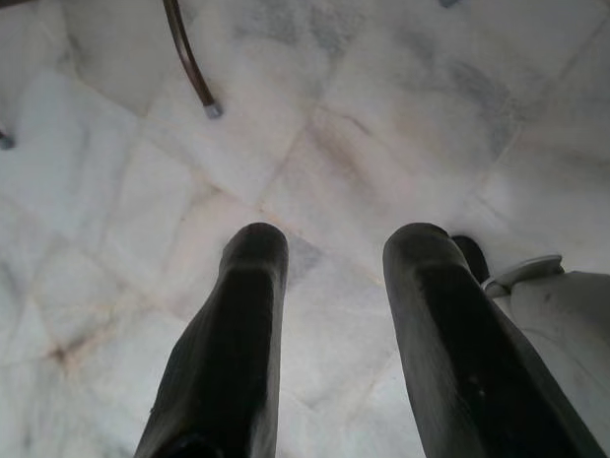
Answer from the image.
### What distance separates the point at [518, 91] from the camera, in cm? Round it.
54

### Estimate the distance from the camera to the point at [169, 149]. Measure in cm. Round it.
67

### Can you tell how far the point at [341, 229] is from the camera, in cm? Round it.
61

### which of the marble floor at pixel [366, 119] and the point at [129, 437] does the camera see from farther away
point at [129, 437]

